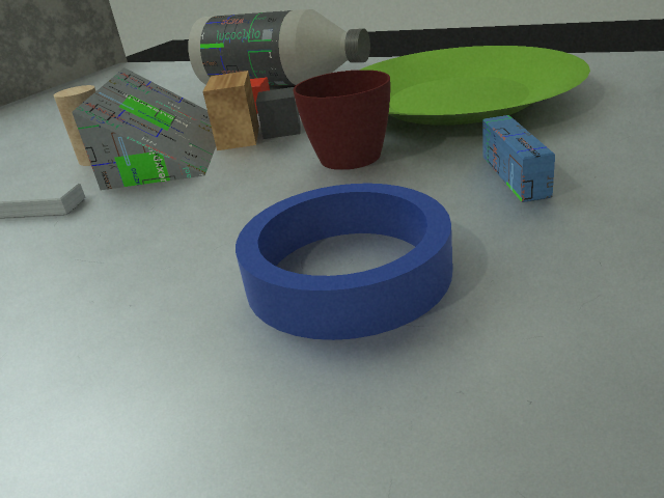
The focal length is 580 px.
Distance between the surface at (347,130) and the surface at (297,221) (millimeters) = 93
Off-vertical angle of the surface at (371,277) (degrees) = 90
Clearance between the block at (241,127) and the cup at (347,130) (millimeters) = 56
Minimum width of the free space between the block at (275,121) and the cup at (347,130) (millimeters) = 44
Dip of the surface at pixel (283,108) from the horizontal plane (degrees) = 90
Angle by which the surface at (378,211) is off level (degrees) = 90
